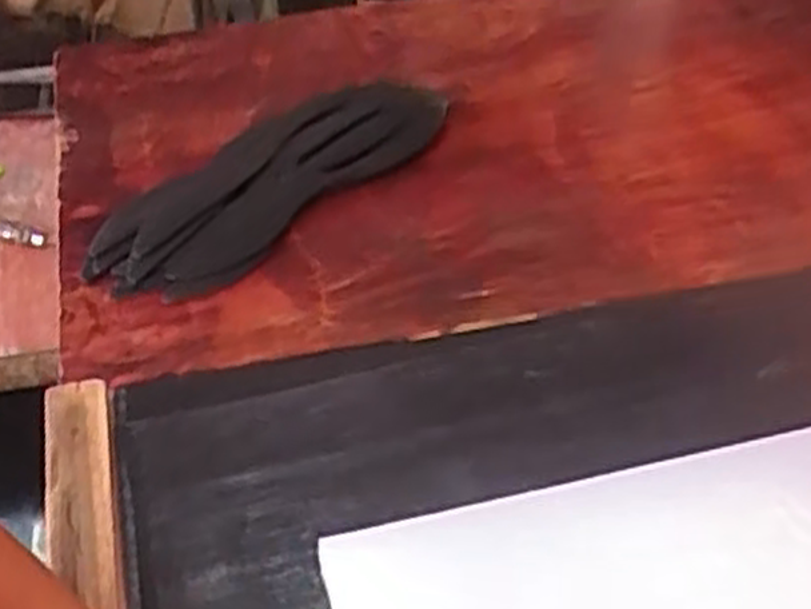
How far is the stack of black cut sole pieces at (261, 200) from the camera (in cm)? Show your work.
Edges: (112, 293), (442, 94)
Real size ≈ 26.5 cm
Size in pixels = √((442 - 112)² + (293 - 94)²) = 385 px
Focal length ≈ 1070 px
Depth = focal length · real size / size in pixels = 1070 · 26.5 / 385 = 73.6 cm
